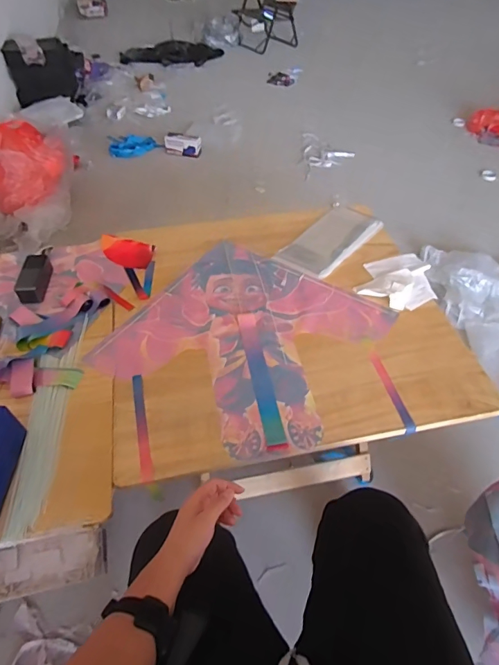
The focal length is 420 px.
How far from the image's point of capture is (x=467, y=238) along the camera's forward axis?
194.9 cm

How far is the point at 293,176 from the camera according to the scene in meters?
2.36

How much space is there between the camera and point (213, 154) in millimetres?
2524

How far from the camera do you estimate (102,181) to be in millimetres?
2305

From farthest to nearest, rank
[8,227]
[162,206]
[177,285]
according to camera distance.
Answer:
[162,206]
[8,227]
[177,285]

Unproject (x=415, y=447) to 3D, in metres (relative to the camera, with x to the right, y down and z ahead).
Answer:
(0.514, 0.358, 1.312)

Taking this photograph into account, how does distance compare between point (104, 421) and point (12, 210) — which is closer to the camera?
point (104, 421)

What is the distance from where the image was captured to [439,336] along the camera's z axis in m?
0.96

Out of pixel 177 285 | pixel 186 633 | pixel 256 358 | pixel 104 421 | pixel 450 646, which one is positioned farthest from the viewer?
pixel 177 285

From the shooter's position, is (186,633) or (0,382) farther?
(0,382)

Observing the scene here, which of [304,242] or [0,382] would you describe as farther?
[304,242]

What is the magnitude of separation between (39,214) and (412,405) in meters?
1.89

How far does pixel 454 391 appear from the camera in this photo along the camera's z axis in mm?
865

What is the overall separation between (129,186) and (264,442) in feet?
6.42

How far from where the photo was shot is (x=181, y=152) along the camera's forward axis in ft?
8.10

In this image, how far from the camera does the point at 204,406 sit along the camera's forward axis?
838 mm

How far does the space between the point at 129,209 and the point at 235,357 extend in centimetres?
155.2

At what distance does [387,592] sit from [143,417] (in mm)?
504

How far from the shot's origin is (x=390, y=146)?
259.8 cm

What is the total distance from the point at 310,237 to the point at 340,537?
77.1cm

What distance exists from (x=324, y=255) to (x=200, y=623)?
874 mm

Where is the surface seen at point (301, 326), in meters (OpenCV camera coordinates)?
(0.122, -0.014, 0.983)

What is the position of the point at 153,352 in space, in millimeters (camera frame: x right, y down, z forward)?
(-211, 43, 930)
